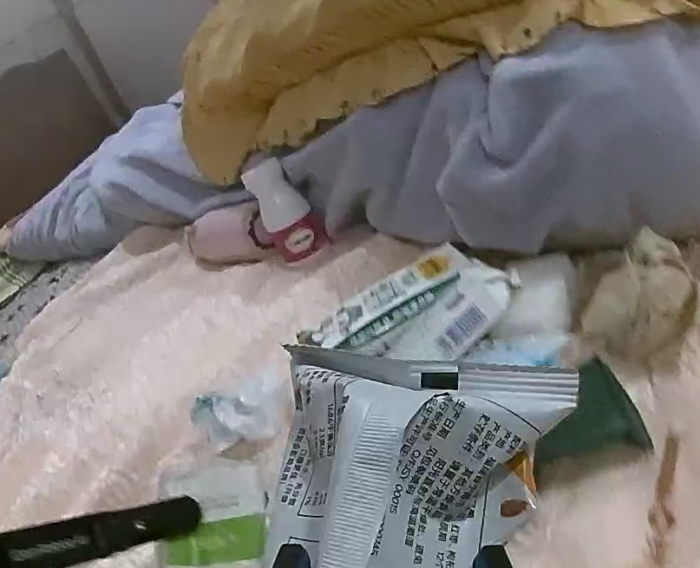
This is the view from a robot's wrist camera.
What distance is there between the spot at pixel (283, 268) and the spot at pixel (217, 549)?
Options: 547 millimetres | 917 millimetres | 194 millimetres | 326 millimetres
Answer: 326 millimetres
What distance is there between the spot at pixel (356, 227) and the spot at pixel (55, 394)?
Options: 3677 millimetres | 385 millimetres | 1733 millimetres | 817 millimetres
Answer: 385 millimetres
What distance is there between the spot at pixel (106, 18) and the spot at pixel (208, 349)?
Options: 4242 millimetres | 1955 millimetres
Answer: 1955 millimetres
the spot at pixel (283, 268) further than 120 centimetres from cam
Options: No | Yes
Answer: No
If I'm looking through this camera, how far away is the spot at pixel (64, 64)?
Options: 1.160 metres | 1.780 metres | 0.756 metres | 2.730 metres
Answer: 1.780 metres
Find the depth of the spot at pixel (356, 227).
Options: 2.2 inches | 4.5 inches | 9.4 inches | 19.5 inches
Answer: 19.5 inches
